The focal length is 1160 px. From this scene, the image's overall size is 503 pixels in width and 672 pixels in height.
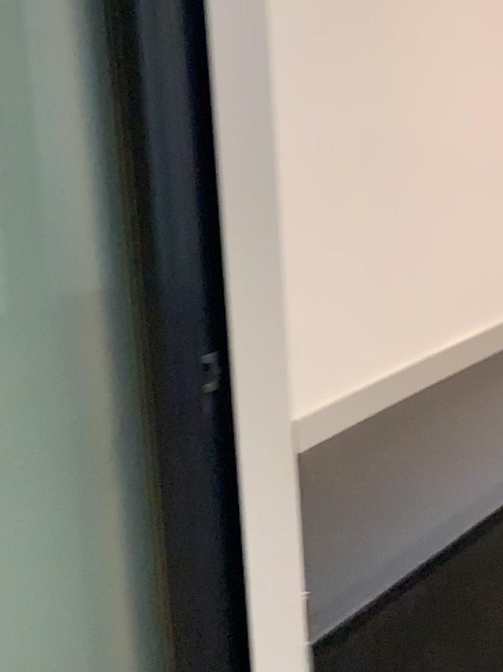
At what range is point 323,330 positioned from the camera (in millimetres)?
2748

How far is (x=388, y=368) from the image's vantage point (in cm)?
300

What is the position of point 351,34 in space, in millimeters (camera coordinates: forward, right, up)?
(2701, 233, 709)

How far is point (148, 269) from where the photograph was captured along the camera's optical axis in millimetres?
1331

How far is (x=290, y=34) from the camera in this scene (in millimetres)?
2506

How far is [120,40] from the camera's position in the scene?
1269 millimetres

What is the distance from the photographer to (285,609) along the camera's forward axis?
185 cm

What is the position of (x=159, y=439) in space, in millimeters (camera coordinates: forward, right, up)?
(1422, -111, -125)

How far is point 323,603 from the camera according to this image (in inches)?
77.9

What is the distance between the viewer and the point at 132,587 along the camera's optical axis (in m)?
1.49

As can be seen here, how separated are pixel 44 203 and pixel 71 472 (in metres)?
0.33

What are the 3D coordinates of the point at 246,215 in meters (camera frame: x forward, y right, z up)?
(1.71, -0.01, 0.18)

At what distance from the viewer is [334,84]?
267cm
